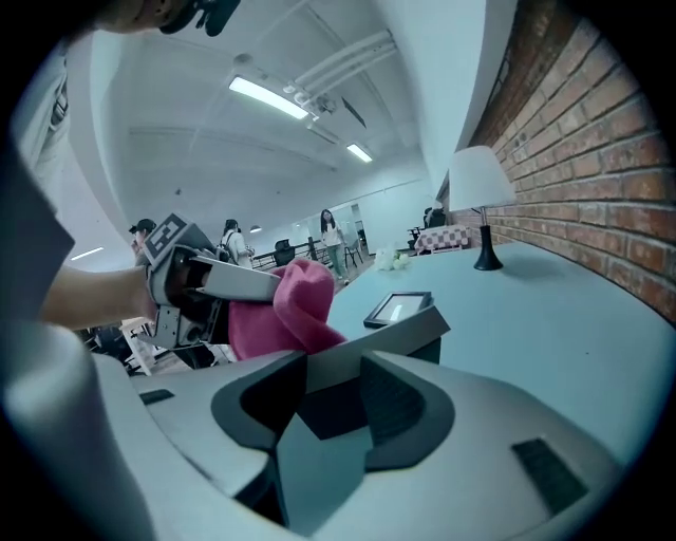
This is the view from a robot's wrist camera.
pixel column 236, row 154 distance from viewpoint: 8 feet
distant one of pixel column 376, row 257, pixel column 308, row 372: pixel column 376, row 257
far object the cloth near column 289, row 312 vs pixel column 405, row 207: pixel column 405, row 207
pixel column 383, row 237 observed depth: 15 feet
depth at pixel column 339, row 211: 16 feet
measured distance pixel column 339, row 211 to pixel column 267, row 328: 16 feet
